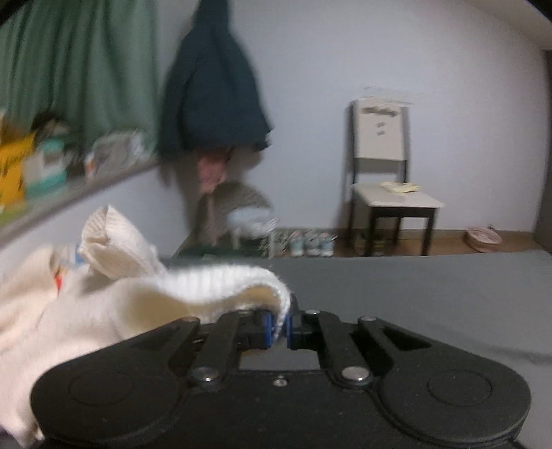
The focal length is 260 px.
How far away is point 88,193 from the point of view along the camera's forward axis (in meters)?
0.673

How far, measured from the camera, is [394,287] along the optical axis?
0.401 m

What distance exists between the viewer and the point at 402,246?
5.042 ft

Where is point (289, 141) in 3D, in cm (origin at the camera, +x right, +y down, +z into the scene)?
(6.2, -58.9, 146.2)

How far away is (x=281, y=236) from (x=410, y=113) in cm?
114.8

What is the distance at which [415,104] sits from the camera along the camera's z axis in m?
1.299

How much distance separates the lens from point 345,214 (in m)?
1.637

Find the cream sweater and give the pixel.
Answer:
[145, 296]

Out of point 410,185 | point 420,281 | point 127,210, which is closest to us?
point 420,281

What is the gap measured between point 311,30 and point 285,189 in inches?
41.32

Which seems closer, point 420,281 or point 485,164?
point 420,281

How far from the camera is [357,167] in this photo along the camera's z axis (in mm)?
1405

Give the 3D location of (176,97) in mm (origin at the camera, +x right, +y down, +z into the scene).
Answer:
(-462, -638, 951)

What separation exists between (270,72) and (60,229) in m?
1.338

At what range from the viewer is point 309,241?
4.901ft

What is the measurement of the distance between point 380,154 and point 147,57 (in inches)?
53.96

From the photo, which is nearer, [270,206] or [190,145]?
[190,145]

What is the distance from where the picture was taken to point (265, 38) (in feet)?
3.852
